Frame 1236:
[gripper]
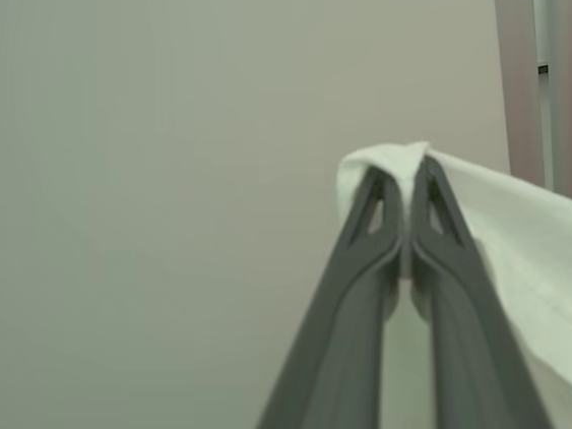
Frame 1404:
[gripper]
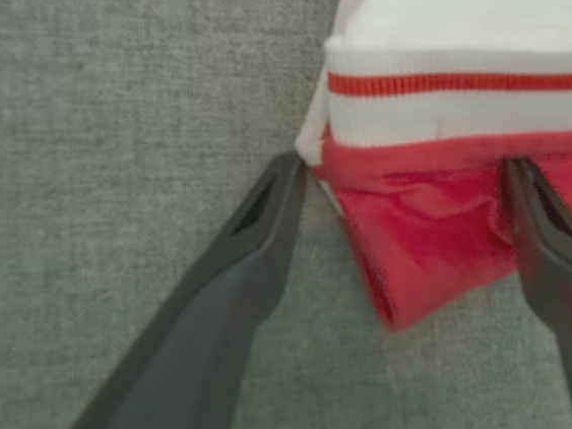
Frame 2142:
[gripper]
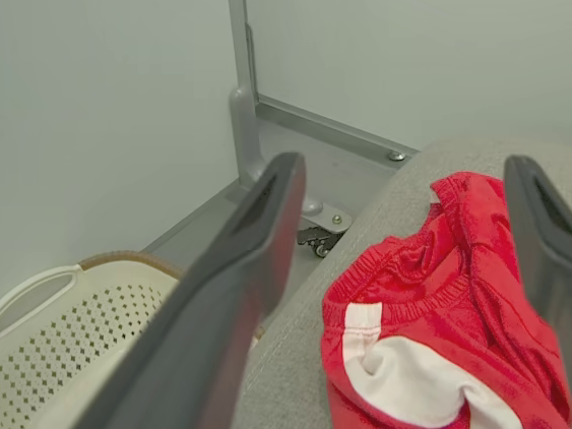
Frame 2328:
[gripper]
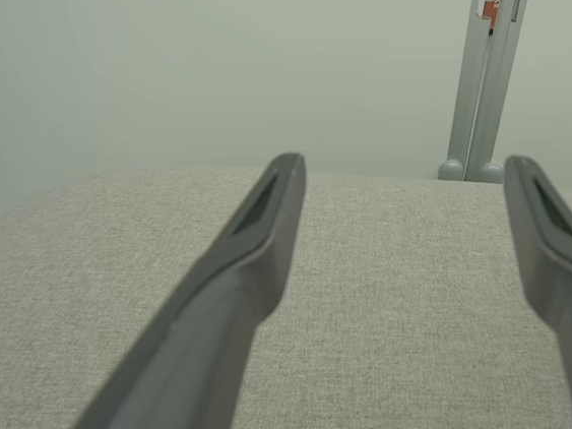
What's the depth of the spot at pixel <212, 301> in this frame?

About 3.1 inches

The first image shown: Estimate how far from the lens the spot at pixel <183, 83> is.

About 14.5 inches

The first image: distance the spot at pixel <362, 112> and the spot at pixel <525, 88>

About 5.0 inches

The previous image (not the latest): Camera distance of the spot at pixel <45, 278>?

About 24.9 inches

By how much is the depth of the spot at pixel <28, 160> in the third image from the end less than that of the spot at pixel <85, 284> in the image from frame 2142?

22.2 inches

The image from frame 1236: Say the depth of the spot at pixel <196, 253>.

About 17.0 inches

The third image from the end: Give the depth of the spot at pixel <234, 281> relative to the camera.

About 3.1 inches

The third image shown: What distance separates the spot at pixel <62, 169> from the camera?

About 23.8 inches

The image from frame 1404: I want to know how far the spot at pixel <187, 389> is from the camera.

About 2.7 inches

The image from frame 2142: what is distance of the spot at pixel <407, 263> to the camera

About 13.5 inches

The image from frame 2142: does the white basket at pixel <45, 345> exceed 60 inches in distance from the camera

No

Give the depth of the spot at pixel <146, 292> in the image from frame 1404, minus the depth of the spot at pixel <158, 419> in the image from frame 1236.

-16.4 inches

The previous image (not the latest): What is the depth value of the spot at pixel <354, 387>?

About 10.4 inches

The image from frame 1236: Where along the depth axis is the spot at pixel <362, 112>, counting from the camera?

About 14.4 inches

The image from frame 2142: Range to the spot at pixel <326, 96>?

About 39.0 inches

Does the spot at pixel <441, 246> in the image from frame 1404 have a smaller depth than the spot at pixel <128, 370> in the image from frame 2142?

No

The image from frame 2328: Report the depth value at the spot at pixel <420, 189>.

About 17.8 inches

